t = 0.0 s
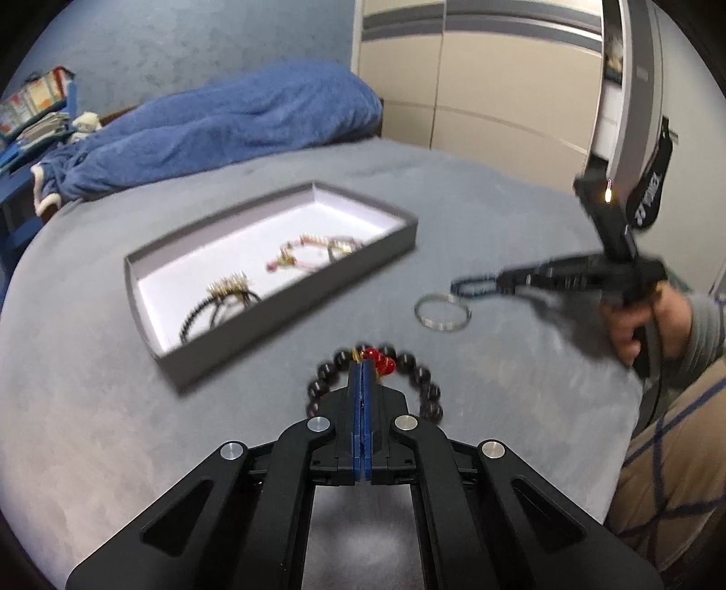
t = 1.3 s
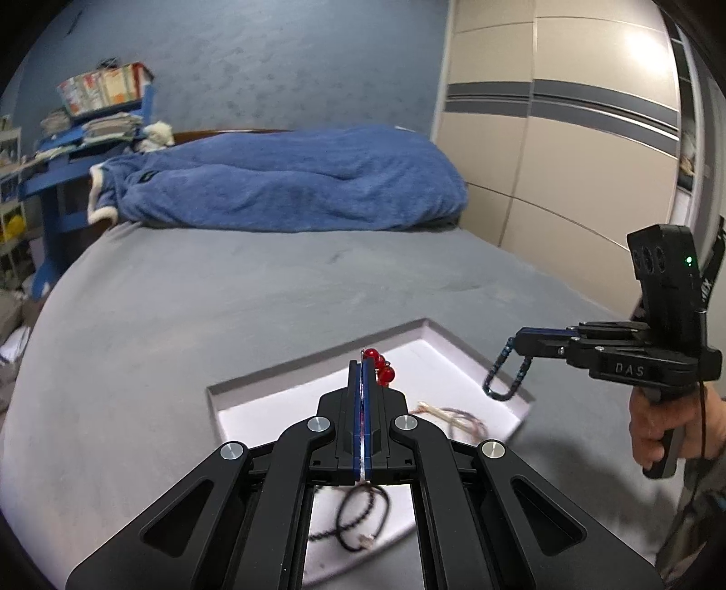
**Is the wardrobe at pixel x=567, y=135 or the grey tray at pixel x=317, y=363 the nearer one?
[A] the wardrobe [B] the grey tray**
[B] the grey tray

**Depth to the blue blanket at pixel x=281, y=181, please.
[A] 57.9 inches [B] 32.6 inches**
[B] 32.6 inches

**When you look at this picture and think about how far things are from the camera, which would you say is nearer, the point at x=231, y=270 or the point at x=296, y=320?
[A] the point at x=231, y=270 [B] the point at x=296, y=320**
[B] the point at x=296, y=320

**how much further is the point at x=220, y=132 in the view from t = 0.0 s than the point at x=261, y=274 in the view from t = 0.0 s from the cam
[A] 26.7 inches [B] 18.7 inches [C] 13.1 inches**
[B] 18.7 inches

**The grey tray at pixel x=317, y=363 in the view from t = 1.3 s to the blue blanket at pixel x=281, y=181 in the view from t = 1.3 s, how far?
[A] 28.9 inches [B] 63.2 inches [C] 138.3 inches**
[A] 28.9 inches

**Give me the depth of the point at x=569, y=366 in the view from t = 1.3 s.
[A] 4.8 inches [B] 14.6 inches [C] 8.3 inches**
[B] 14.6 inches

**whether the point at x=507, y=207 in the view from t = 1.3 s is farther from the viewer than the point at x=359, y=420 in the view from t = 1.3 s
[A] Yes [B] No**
[A] Yes

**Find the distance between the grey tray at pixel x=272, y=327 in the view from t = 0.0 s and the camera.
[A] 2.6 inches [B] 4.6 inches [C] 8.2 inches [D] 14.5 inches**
[C] 8.2 inches

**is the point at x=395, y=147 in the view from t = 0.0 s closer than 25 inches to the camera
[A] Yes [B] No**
[B] No

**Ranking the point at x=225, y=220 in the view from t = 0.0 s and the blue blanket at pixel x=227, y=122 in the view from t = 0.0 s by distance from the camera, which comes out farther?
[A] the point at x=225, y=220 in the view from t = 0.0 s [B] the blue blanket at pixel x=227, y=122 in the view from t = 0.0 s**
[B] the blue blanket at pixel x=227, y=122 in the view from t = 0.0 s

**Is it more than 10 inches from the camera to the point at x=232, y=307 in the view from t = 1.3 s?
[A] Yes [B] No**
[A] Yes

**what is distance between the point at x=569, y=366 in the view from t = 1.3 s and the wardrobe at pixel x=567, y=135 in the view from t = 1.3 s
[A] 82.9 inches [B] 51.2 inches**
[B] 51.2 inches

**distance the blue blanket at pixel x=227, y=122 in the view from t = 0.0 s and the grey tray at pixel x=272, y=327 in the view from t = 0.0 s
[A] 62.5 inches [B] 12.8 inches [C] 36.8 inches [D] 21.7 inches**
[C] 36.8 inches

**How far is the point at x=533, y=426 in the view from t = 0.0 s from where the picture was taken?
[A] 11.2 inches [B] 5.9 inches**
[B] 5.9 inches

